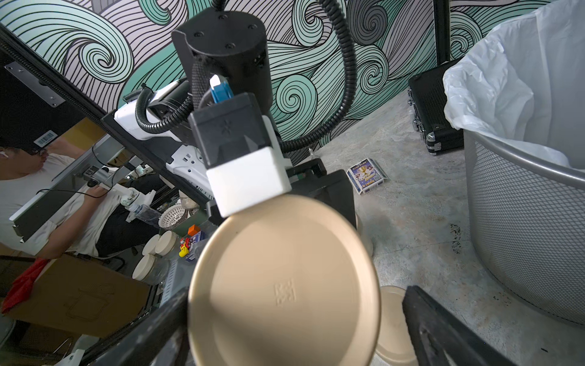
nearest to cam (pixel x=440, y=344|pixel x=448, y=206) = pixel x=440, y=344
pixel x=292, y=85 distance from lens (inches) = 27.1
pixel x=410, y=95 depth (from camera) (inches) = 25.6
pixel x=285, y=181 observed depth (inches) = 3.6
